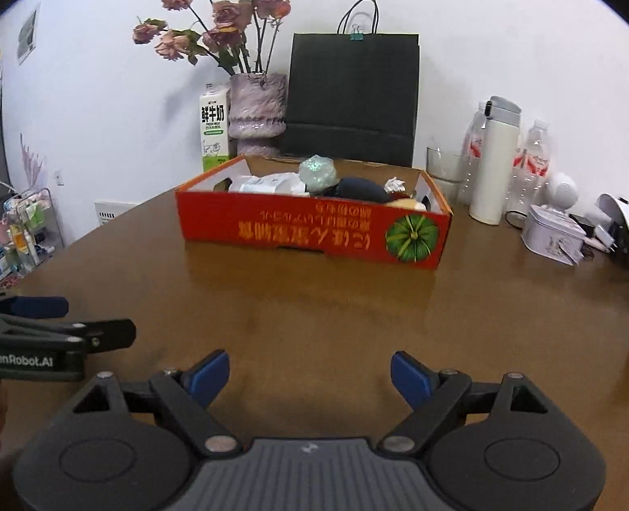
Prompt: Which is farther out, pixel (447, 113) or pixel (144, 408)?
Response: pixel (447, 113)

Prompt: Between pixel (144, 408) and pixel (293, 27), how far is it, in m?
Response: 0.75m

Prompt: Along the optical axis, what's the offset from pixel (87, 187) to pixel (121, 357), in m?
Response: -0.86m

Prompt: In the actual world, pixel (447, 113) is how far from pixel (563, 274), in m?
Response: 0.39m

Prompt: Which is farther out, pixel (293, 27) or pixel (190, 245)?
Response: pixel (293, 27)

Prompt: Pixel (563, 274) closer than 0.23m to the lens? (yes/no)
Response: no

